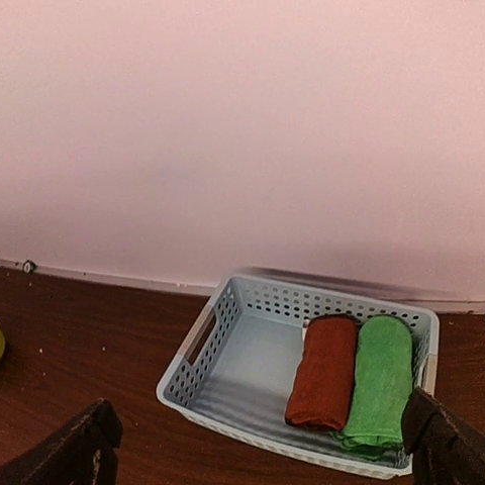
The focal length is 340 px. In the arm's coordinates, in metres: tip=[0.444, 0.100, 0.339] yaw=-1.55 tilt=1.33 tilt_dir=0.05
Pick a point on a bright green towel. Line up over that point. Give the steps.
Bright green towel: at (370, 433)
Going straight down, the gripper lands: below the picture
Error right in the picture ≈ 0.081 m
Error up in the picture ≈ 0.078 m
Picture right, in the arm's axes = (cos(yaw), sin(yaw)) = (cos(-1.55), sin(-1.55)) = (0.021, -1.000)
Picture up, in the arm's axes = (-sin(yaw), cos(yaw)) = (1.000, 0.021)
Move = error right * picture right + error up * picture up = 0.081 * (0.021, -1.000) + 0.078 * (1.000, 0.021) = (0.080, -0.079) m
New position = tip + move = (0.444, 0.100) + (0.080, -0.079) = (0.524, 0.021) m
Distance to move = sqrt(0.080^2 + (-0.079)^2) = 0.112 m
Already lined up (within 0.02 m)? 0.112 >= 0.02, so no
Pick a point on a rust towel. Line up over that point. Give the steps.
Rust towel: at (323, 386)
Going straight down, the gripper lands: below the picture
Error right in the picture ≈ 0.038 m
Error up in the picture ≈ 0.141 m
Picture right, in the arm's axes = (cos(yaw), sin(yaw)) = (cos(-1.55), sin(-1.55)) = (0.021, -1.000)
Picture up, in the arm's axes = (-sin(yaw), cos(yaw)) = (1.000, 0.021)
Move = error right * picture right + error up * picture up = 0.038 * (0.021, -1.000) + 0.141 * (1.000, 0.021) = (0.142, -0.035) m
New position = tip + move = (0.444, 0.100) + (0.142, -0.035) = (0.586, 0.065) m
Distance to move = sqrt(0.142^2 + (-0.035)^2) = 0.146 m
Already lined up (within 0.02 m)? 0.146 >= 0.02, so no
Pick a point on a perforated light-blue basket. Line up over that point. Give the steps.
Perforated light-blue basket: at (228, 383)
Going straight down, the gripper lands: below the picture
Error right in the picture ≈ -0.084 m
Error up in the picture ≈ 0.190 m
Picture right, in the arm's axes = (cos(yaw), sin(yaw)) = (cos(-1.55), sin(-1.55)) = (0.021, -1.000)
Picture up, in the arm's axes = (-sin(yaw), cos(yaw)) = (1.000, 0.021)
Move = error right * picture right + error up * picture up = -0.084 * (0.021, -1.000) + 0.190 * (1.000, 0.021) = (0.188, 0.088) m
New position = tip + move = (0.444, 0.100) + (0.188, 0.088) = (0.632, 0.188) m
Distance to move = sqrt(0.188^2 + 0.088^2) = 0.208 m
Already lined up (within 0.02 m)? 0.208 >= 0.02, so no
